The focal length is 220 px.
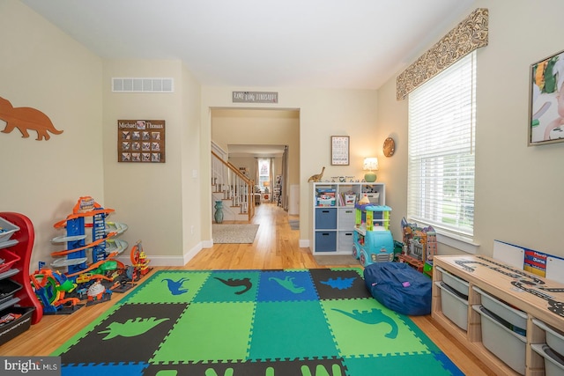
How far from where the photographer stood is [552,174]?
55.4 inches

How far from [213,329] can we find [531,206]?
97.8 inches

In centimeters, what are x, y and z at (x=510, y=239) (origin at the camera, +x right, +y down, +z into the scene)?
(175, 39, 167)

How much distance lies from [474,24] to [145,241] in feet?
14.0

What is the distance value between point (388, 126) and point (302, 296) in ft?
9.28

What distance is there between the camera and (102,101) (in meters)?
2.89

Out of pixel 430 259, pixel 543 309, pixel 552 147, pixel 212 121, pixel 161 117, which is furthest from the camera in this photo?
pixel 212 121

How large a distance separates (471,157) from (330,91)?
2409 mm

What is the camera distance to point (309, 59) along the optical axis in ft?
9.30

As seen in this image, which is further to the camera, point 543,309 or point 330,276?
point 330,276

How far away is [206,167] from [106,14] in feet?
7.12

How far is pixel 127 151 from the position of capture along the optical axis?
290 cm

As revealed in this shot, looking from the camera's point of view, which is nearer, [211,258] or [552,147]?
[552,147]

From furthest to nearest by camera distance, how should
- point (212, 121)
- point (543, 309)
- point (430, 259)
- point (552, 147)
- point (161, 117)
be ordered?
point (212, 121) → point (161, 117) → point (430, 259) → point (552, 147) → point (543, 309)

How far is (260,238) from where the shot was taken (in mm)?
4449

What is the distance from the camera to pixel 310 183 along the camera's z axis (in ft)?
12.2

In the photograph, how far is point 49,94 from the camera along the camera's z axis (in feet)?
7.31

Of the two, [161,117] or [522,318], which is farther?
[161,117]

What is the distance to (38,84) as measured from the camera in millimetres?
2115

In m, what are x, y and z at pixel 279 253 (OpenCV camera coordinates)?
(-0.04, 1.05, 3.50)

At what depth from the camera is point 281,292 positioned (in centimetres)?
224

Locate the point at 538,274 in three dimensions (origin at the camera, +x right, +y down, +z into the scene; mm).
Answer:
(1713, 578, 1455)

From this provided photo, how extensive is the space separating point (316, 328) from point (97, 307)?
6.57 ft
